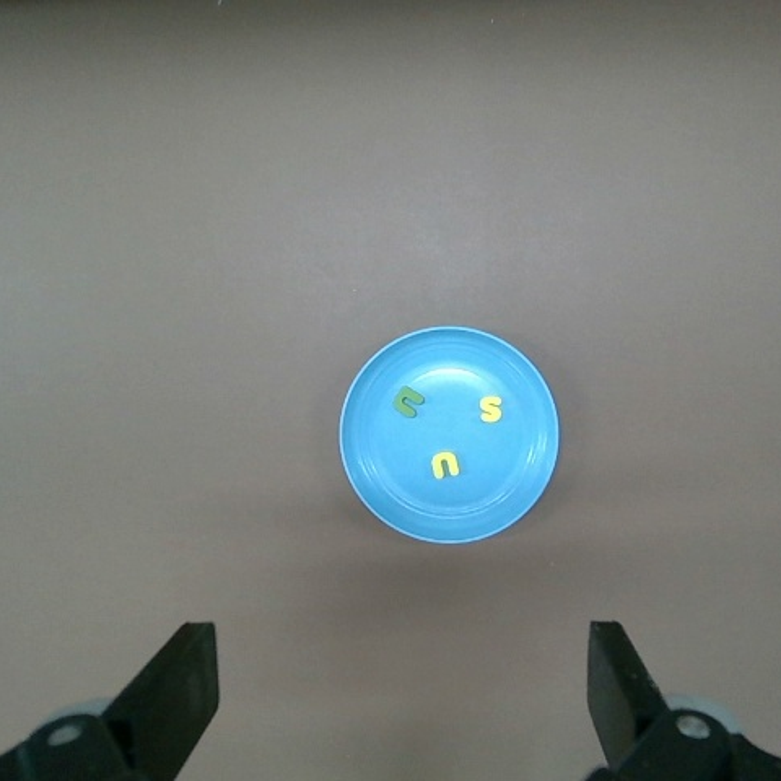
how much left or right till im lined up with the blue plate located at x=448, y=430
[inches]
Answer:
Compared with the fingertips, the blue plate sits off to the side by 0.5 inches right.
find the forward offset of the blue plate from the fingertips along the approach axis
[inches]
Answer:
The forward offset of the blue plate from the gripper's fingertips along the approach axis is 16.6 inches.
